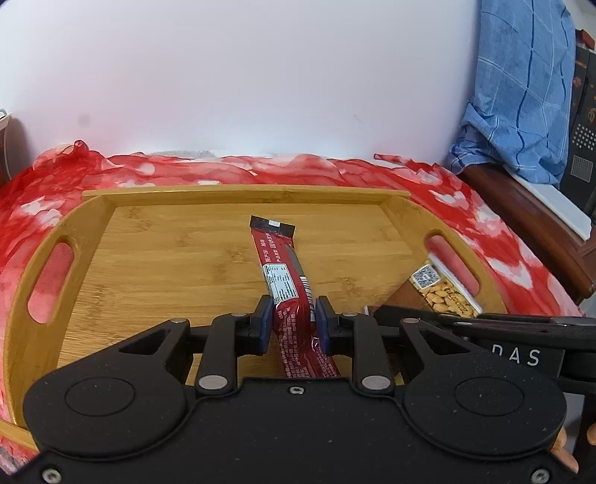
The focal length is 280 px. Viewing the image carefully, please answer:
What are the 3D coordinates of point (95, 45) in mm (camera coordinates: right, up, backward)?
(-335, 316, -286)

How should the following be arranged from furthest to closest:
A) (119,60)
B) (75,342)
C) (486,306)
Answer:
(119,60), (486,306), (75,342)

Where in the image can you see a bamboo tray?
[168, 260]

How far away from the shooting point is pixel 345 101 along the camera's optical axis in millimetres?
466

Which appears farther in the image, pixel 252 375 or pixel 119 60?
pixel 119 60

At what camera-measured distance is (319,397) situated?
0.056m

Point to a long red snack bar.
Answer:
(277, 260)

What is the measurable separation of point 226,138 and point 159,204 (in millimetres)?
250

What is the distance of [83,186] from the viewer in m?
0.295

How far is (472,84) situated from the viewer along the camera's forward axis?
47.0 centimetres

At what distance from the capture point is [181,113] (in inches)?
16.35

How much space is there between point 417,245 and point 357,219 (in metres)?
0.069

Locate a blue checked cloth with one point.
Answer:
(521, 92)

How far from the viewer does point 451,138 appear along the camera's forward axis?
55.6cm

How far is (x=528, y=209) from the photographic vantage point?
385 millimetres

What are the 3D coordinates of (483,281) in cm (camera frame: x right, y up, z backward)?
(15.8, -4.0, -19.3)

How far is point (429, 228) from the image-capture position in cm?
25.8

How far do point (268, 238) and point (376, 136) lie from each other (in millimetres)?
429

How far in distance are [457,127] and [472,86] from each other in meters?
0.112

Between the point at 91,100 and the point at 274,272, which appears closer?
the point at 274,272
